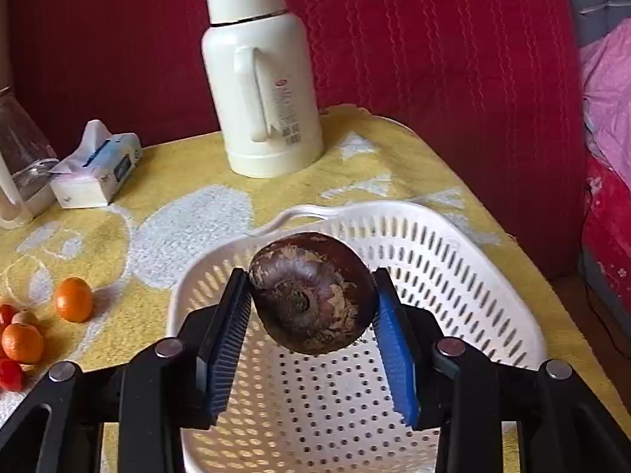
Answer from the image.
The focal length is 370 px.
which way does the dark brown fruit seen at (315, 292) need to move to get to the round fruit seen at (73, 295)? left or right?
[1] left
[2] right
1
Relative to the round fruit seen at (73, 295), which way is the white basket seen at (309, 432) in the photo: right or left?
[1] left
[2] right
2
Going by the photo, to move the round fruit seen at (73, 295) to where the yellow towel seen at (183, 201) is, would you go right or left?
[1] right
[2] left
1
Is the dark brown fruit seen at (315, 292) too wide for a 3.6 inches grip?
[1] Yes
[2] No
2
Is the dark brown fruit seen at (315, 292) closer to the camera than the yellow towel seen at (183, 201)? Choose closer if so, farther if not.
[1] farther
[2] closer
2
Relative to where the yellow towel seen at (183, 201) is, is the round fruit seen at (73, 295) farther from the lens or closer to it?
[1] closer
[2] farther
1
The white basket seen at (309, 432) stays put while the yellow towel seen at (183, 201) is moved to it. Is that move closer to the camera or farther from the camera?
[1] closer
[2] farther
1
In the image, should the dark brown fruit seen at (315, 292) move up or down to reach the yellow towel seen at (183, 201)?
[1] down
[2] up
2
